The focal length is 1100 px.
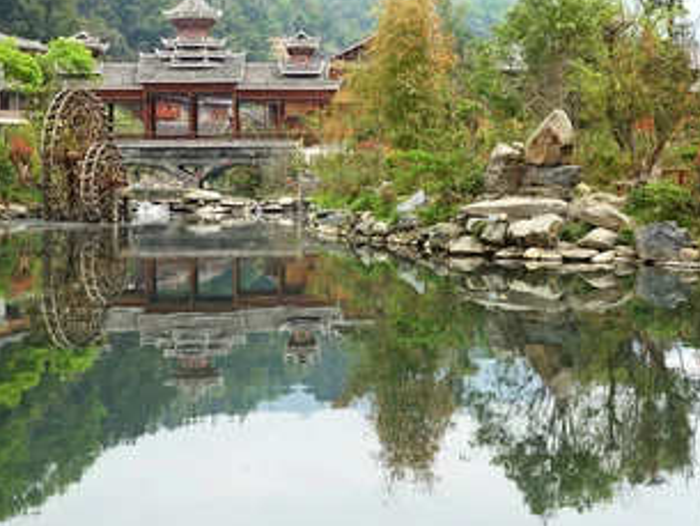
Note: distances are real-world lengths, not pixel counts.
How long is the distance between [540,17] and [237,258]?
46.6ft

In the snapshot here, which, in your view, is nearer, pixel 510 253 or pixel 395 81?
pixel 510 253

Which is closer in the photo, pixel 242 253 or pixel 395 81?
pixel 242 253

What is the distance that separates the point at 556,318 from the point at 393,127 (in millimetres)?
15839

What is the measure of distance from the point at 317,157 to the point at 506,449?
27513 mm

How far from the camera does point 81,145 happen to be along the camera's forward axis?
1199 inches

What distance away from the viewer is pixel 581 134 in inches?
1005

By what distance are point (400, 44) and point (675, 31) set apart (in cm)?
657

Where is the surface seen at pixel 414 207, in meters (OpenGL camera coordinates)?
(1.36, 1.17, -23.42)

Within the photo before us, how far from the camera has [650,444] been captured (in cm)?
747

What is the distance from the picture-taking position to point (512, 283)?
1616 centimetres

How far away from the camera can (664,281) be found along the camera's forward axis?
15955 millimetres

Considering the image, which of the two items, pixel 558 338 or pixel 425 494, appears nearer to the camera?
pixel 425 494

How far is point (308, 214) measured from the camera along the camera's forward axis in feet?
121

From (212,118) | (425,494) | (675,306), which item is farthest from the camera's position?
(212,118)

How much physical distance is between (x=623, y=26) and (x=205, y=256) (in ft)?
34.8

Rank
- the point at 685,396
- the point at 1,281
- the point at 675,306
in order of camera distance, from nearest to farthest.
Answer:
the point at 685,396, the point at 675,306, the point at 1,281

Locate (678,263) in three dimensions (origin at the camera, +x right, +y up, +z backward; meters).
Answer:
(5.26, 0.01, -17.91)

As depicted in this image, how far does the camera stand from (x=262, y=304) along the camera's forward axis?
15323 millimetres

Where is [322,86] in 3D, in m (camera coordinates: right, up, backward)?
(-1.14, 7.29, -45.11)

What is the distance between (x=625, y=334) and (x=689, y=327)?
2.79 feet

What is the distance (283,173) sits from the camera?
4196 centimetres

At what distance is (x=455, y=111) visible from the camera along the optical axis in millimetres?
28348
